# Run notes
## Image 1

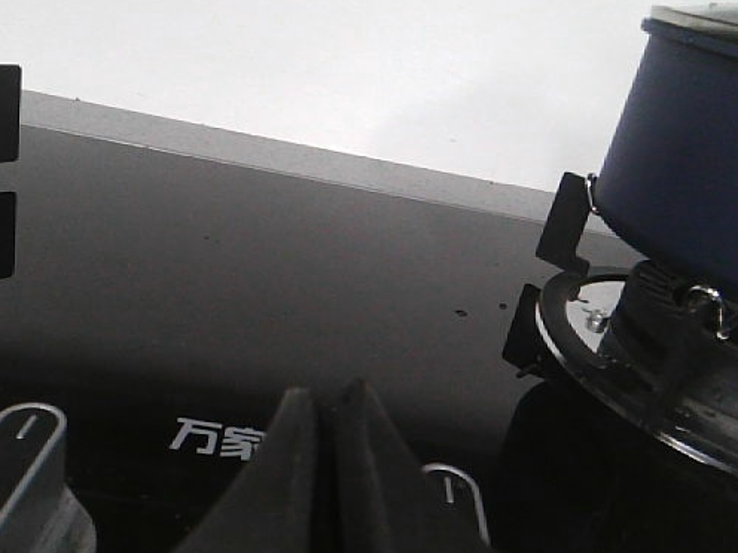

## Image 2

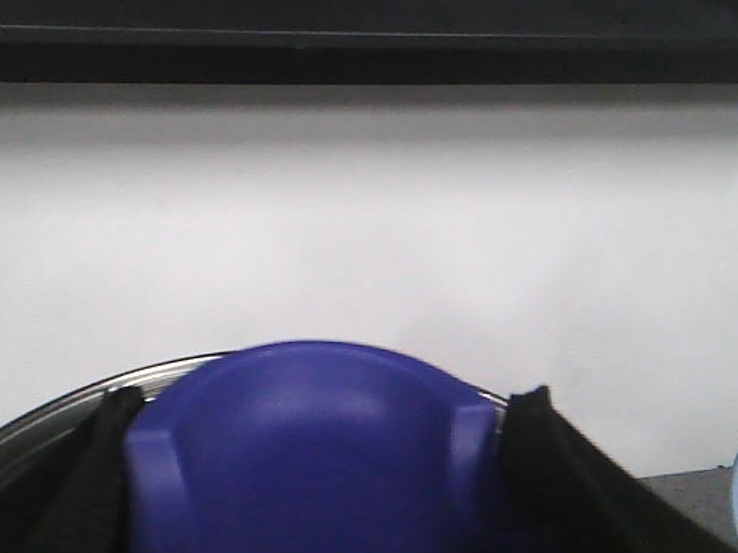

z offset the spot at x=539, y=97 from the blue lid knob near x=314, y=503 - 29 cm.
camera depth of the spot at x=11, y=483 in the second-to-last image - 15 cm.
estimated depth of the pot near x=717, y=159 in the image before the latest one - 26 cm.
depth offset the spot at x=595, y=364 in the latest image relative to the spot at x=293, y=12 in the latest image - 20 cm.
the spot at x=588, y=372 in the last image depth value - 49 cm.
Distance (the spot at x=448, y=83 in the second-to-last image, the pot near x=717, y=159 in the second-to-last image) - 30 cm.
